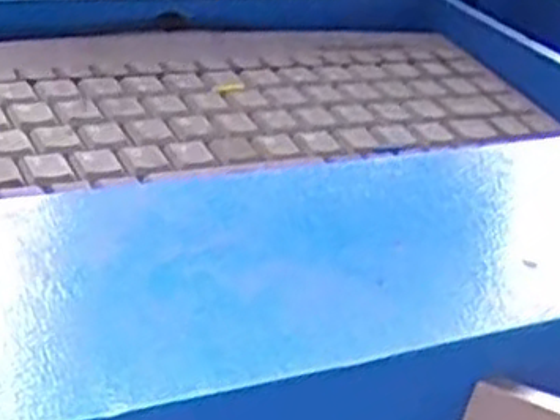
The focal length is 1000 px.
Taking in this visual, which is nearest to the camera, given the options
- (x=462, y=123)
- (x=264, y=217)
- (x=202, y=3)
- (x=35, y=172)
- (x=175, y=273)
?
(x=175, y=273)

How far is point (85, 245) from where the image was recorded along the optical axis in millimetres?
277

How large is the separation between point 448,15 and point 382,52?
64mm

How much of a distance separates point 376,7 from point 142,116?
194 millimetres

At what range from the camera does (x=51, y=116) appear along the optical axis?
382mm

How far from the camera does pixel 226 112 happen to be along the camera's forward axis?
0.413 metres

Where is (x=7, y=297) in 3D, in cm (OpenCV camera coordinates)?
(-6.9, 2.2, 24.8)

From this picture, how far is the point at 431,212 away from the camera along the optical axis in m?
0.328

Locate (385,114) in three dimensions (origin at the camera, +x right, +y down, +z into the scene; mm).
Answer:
(45, -41, 438)

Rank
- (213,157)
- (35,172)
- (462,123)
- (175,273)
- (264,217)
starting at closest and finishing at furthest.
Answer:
(175,273) → (264,217) → (35,172) → (213,157) → (462,123)

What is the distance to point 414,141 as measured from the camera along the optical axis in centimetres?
42.6

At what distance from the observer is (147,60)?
1.442ft

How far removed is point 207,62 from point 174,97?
0.132 ft

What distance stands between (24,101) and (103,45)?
71mm

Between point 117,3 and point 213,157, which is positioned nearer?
point 213,157

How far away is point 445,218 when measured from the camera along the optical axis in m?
0.328

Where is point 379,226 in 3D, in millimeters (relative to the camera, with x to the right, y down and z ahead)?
(31, 5, 315)

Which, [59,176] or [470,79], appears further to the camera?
[470,79]

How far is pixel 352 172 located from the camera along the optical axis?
1.131 ft

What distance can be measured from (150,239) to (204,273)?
21 mm

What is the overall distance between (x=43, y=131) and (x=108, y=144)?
25 mm

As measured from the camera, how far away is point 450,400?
282mm

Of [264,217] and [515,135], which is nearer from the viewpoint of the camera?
[264,217]
